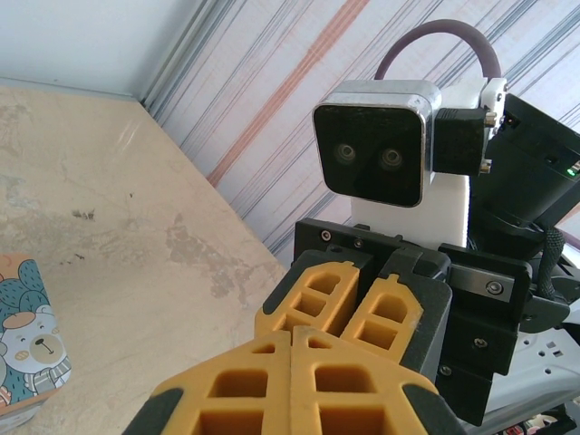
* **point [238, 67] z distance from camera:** 79.7 cm
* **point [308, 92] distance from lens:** 75.0 cm
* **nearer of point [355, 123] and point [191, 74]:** point [355, 123]
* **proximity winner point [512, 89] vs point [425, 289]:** point [425, 289]
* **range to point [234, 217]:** 75.7 cm
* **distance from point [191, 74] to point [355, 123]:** 82.1 cm
